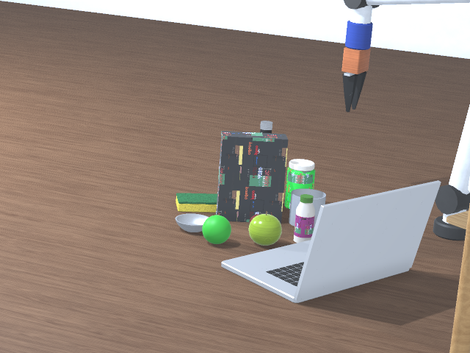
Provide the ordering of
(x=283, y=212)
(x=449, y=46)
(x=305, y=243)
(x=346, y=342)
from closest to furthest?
(x=346, y=342)
(x=305, y=243)
(x=283, y=212)
(x=449, y=46)

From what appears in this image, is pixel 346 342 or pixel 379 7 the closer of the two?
pixel 346 342

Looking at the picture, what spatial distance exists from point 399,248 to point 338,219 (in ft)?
0.839

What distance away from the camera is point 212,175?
9.807ft

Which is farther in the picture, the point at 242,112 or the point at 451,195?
the point at 242,112

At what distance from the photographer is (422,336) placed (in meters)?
2.038

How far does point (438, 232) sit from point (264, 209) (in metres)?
0.427

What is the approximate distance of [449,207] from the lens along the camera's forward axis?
2578 millimetres

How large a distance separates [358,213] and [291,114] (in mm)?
1686

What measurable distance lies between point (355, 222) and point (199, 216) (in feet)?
1.761

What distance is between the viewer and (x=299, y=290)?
2.133 m

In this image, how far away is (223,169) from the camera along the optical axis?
8.451 feet

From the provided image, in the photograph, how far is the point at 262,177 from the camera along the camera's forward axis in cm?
258.7

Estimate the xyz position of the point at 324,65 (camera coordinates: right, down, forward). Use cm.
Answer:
(40.2, -49.4, 477.7)

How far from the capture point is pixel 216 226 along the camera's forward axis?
7.929 ft

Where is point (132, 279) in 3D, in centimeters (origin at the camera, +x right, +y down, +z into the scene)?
(-21.3, 21.3, 221.7)

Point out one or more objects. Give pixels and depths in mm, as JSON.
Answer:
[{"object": "laptop", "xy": [345, 245], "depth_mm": 2161}, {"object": "ball", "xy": [217, 229], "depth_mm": 2415}]

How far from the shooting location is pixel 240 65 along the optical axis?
465.4 cm
